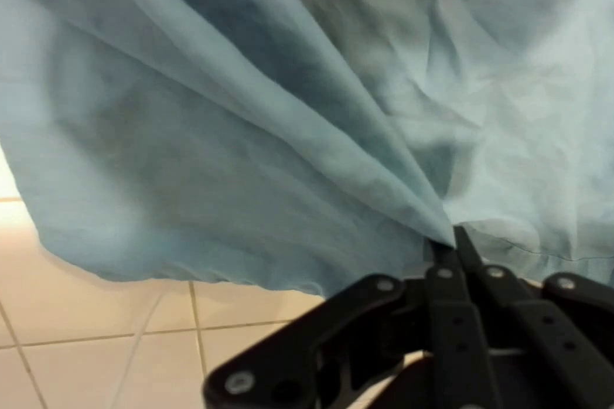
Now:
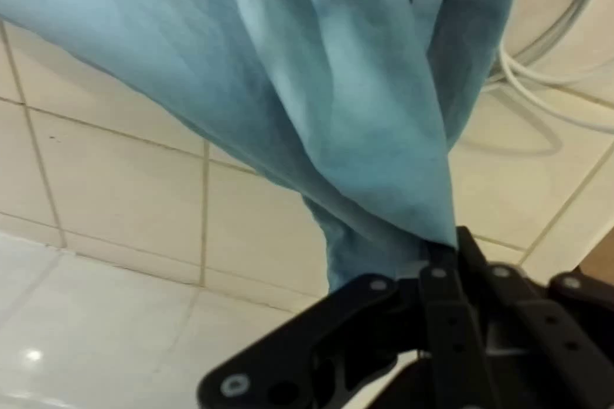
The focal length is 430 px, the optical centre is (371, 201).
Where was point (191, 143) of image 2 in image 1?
hidden
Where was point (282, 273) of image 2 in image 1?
hidden
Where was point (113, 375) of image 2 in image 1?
out of view
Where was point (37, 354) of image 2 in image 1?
out of view
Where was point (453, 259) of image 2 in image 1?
on the gripper
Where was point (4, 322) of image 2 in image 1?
out of view
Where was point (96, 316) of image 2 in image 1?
out of view
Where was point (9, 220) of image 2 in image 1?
out of view
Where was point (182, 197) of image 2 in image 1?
hidden
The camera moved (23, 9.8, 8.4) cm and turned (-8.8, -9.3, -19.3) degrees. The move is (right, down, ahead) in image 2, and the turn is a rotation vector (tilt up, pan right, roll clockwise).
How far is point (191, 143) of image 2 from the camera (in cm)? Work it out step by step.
Match in image 1: hidden, so can't triangulate
Depth by eye: about 26.6 cm
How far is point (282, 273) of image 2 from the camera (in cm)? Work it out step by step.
Match in image 1: hidden, so can't triangulate
Depth by eye: about 34.1 cm
